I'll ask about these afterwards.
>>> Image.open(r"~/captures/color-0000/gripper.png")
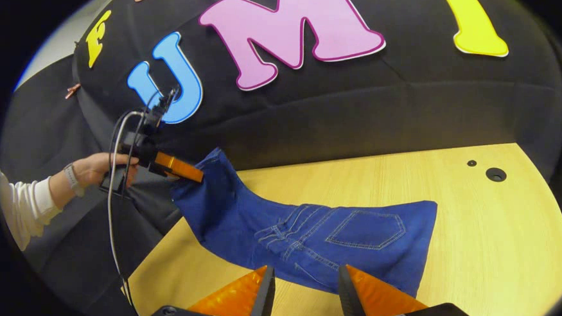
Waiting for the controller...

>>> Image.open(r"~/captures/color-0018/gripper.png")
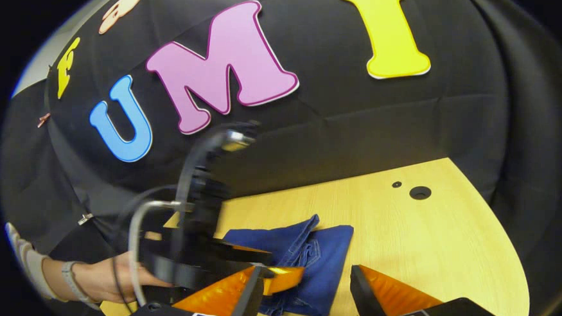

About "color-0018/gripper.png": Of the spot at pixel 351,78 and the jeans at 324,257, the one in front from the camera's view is the jeans at 324,257.
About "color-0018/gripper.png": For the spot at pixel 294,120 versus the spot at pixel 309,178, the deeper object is the spot at pixel 309,178.
